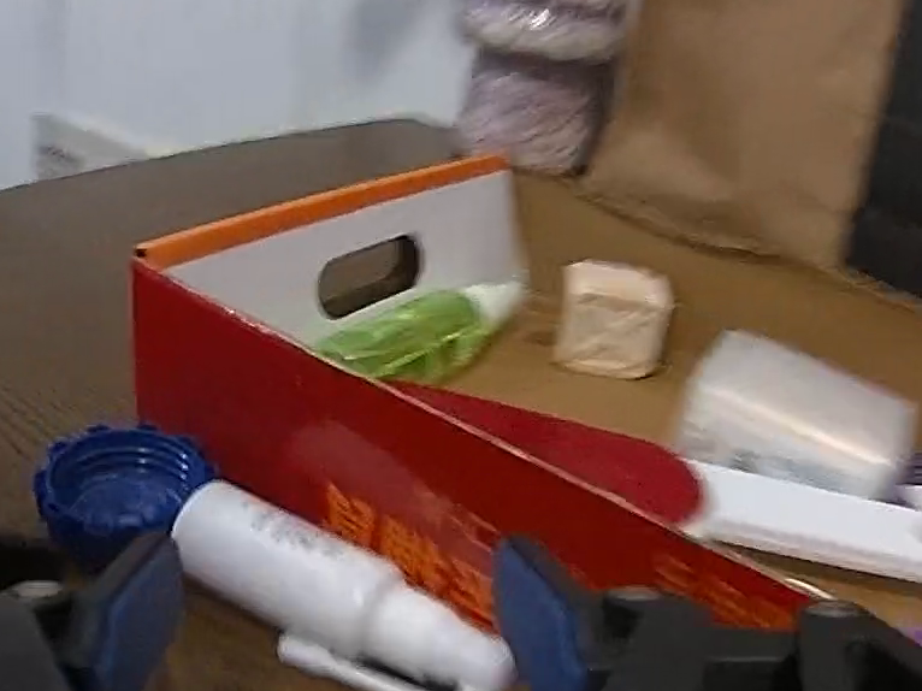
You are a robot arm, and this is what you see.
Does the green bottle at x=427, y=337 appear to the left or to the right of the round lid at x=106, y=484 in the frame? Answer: Right.
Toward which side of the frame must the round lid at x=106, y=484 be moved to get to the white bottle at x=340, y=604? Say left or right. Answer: Right.
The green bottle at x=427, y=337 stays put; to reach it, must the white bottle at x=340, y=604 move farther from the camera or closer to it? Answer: Farther.
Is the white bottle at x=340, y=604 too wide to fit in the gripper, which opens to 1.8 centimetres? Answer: Yes.
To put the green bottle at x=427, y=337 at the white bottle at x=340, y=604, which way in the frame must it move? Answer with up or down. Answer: Down.
